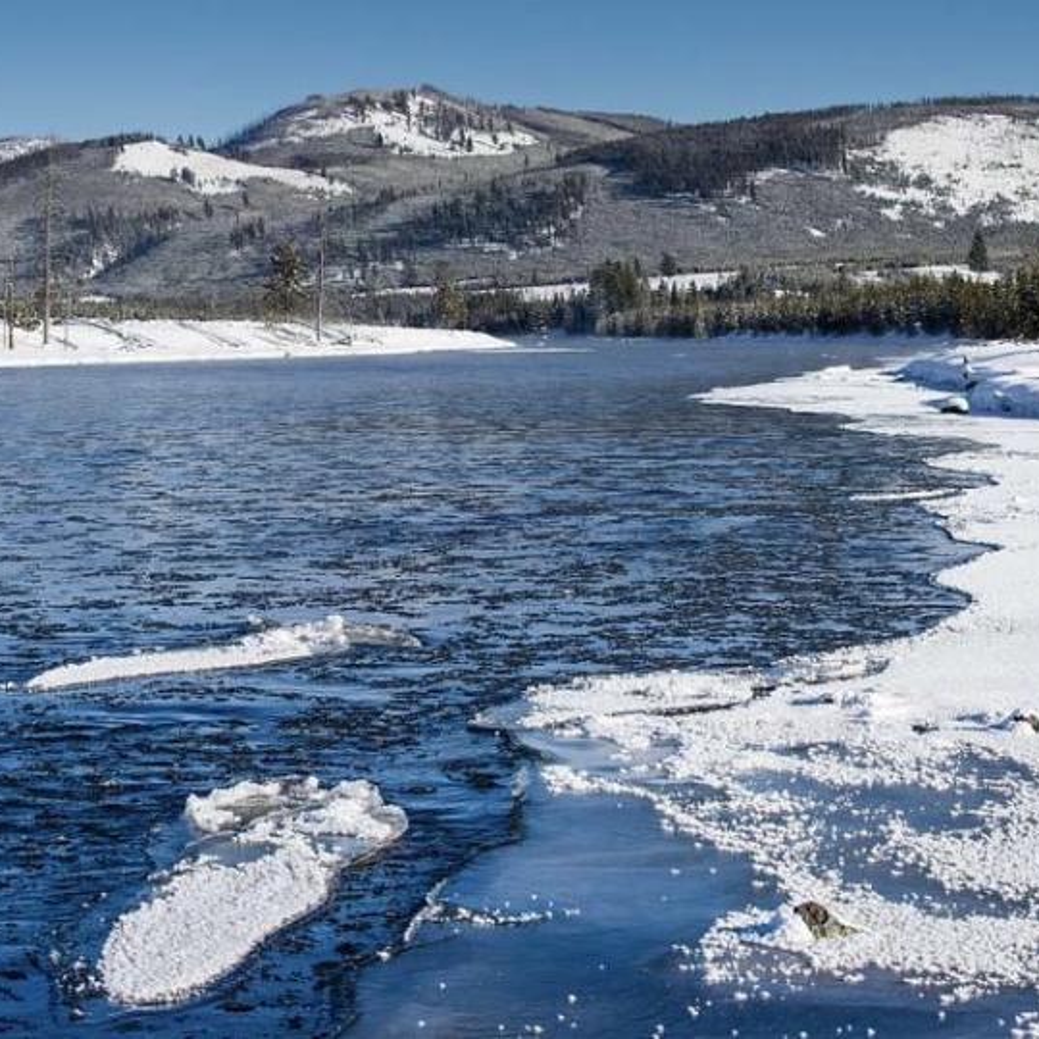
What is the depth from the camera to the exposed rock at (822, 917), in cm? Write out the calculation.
Edges: (793, 907), (859, 931)
Real size parallel to the image plane ≈ 32.2 cm
Size in pixels = √((859 − 793)² + (931 − 907)²) = 70 px
Focal length ≈ 1760 px
Depth = focal length × real size ÷ size in pixels = 1760 × 32.2 ÷ 70 = 809.6 cm
